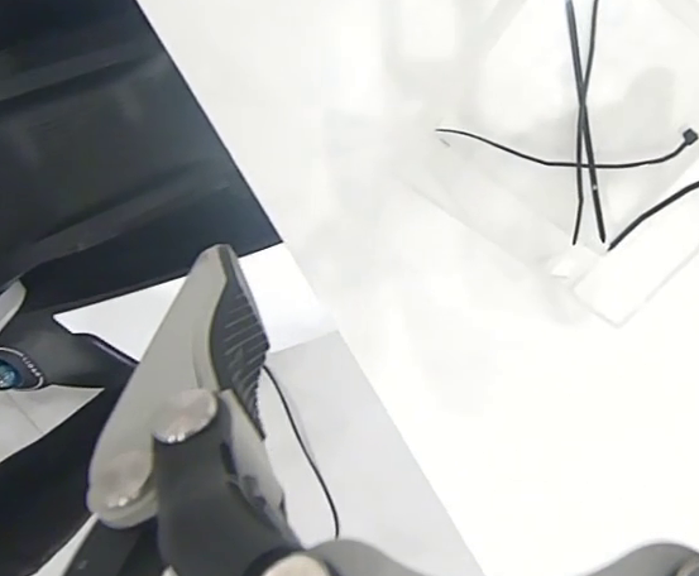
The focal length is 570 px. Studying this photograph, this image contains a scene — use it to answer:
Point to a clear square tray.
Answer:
(512,85)

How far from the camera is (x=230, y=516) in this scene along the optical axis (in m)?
0.082

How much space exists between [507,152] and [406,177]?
4.1 cm

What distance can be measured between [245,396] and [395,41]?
13.6cm

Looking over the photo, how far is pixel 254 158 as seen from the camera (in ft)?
0.760

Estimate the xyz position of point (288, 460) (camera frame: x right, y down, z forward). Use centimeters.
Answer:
(-10.7, 36.6, 139.4)

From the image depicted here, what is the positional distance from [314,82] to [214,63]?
3.6 centimetres

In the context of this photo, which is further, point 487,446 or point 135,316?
point 135,316

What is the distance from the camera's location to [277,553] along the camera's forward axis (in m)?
0.076

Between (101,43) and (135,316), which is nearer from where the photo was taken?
(101,43)

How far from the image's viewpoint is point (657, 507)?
10.74 inches

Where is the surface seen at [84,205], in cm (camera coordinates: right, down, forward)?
(-24.8, -9.1, 64.9)

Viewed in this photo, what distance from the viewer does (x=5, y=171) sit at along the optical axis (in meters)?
0.608

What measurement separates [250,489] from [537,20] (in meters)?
0.161

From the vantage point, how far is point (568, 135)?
0.617 ft

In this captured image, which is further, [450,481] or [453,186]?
[450,481]

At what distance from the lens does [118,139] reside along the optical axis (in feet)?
2.089

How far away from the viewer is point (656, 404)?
9.46 inches
